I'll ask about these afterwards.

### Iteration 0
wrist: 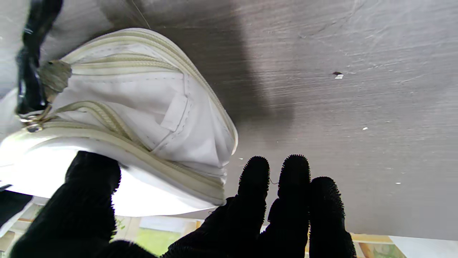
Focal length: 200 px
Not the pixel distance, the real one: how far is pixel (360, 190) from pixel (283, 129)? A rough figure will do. 172 mm
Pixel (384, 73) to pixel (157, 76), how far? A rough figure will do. 126 mm
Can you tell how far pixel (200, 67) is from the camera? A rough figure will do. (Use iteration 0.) 125 mm
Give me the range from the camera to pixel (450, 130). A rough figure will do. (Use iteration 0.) 141 mm

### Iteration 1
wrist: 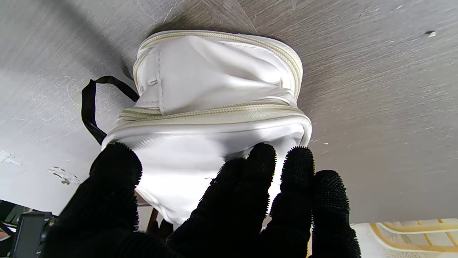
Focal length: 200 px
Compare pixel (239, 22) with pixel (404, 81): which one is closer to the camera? pixel (239, 22)
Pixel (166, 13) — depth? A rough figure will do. 138 mm
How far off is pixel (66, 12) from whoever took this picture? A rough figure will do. 143 mm
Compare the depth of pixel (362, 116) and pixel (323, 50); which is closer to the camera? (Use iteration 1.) pixel (323, 50)
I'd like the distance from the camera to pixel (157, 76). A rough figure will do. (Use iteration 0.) 97 mm
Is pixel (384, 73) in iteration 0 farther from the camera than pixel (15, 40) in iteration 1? no
